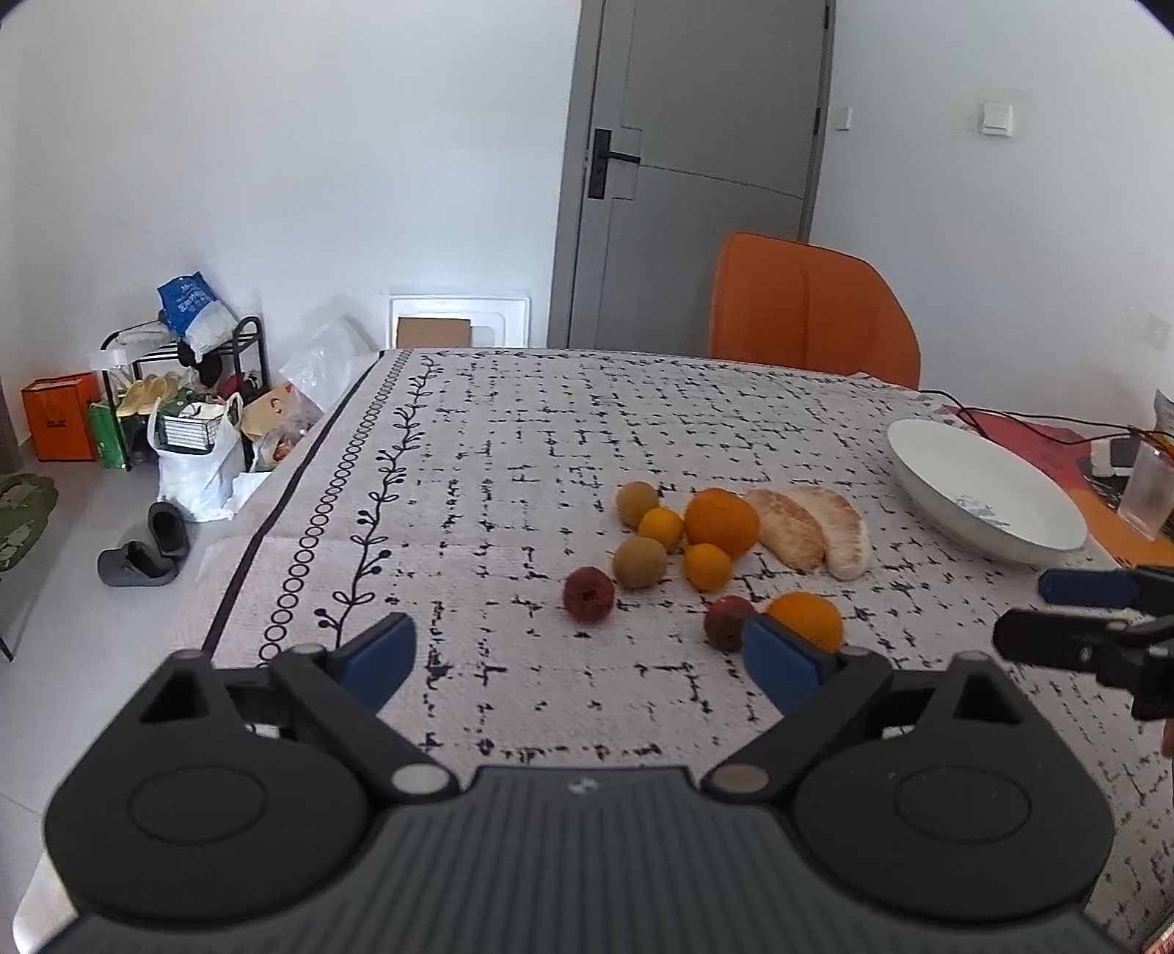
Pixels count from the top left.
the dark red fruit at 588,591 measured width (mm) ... 23
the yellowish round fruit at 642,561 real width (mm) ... 28
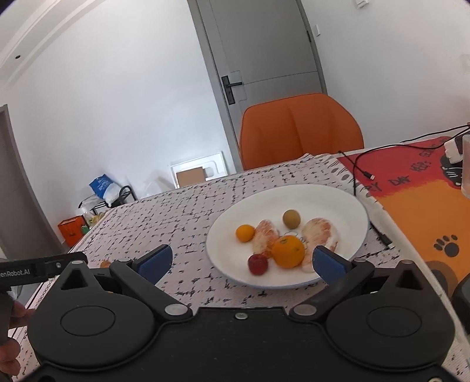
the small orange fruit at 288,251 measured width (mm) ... 36
